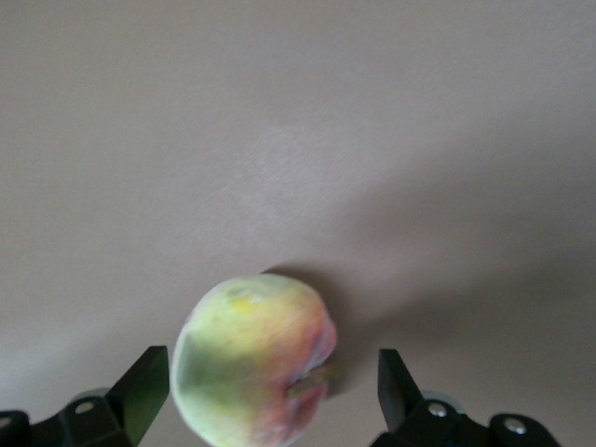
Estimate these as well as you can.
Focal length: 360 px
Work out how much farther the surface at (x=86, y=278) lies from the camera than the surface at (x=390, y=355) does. about 9.4 centimetres
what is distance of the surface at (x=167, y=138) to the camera about 21.0 centimetres
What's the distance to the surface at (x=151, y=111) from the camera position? about 21.1 centimetres
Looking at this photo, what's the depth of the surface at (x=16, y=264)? about 24.4 centimetres
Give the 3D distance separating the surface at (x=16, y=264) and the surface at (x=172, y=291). about 12.0 centimetres
